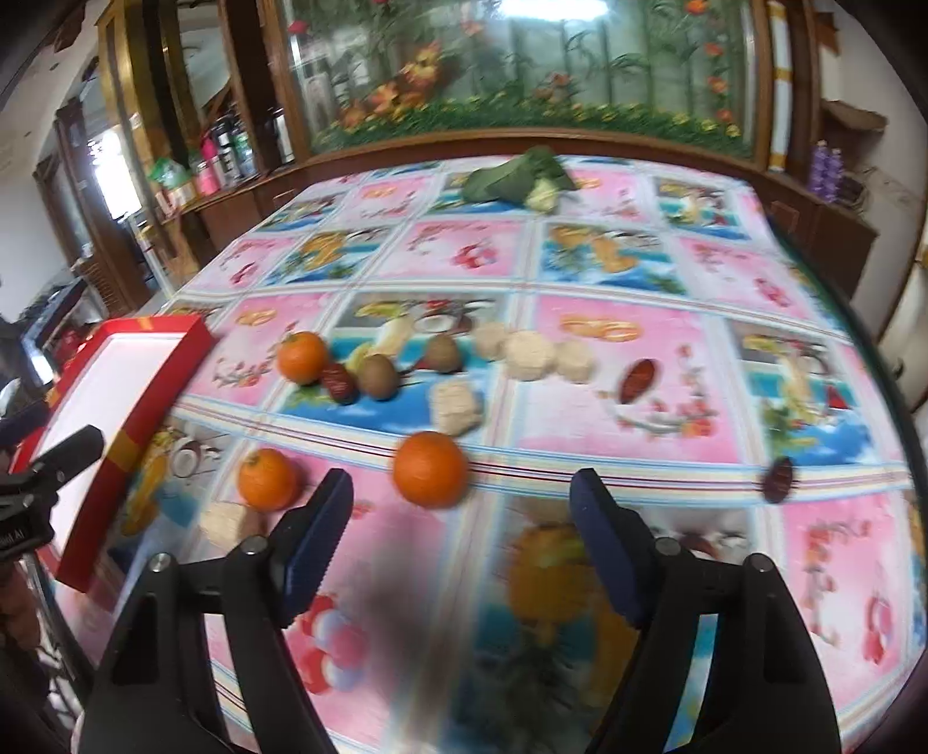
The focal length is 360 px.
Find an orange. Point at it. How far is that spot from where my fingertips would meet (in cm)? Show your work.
Where the fingertips would meet: at (462, 481), depth ≈ 12.9 cm
Orange: at (430, 464), depth ≈ 13.8 cm
Ahead = object depth − fingertip depth = 13.8 − 12.9 = 0.9 cm
Right of the fingertips ≈ -1.3 cm
Down from the fingertips ≈ -0.4 cm
Total distance = √(ahead² + right² + down²) = √(0.9² + (-1.3)² + (-0.4)²) = 1.6 cm
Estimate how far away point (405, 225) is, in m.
0.381
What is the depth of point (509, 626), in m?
0.113
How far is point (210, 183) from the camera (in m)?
1.257
